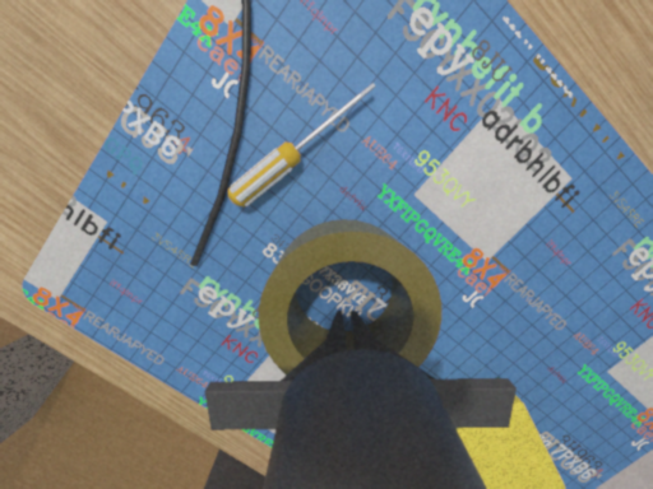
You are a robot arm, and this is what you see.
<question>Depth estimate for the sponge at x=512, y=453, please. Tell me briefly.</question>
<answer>Somewhere near 19.9 centimeters.</answer>
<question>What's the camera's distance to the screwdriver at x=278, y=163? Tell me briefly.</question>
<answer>Close to 15.6 centimeters.</answer>
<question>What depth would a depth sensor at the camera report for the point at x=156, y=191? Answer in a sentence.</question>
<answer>I'd say 17.5 centimeters.</answer>
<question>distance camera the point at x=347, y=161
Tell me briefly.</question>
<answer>Roughly 17.1 centimeters.</answer>
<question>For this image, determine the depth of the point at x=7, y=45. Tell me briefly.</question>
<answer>Depth: 15.4 centimeters.</answer>
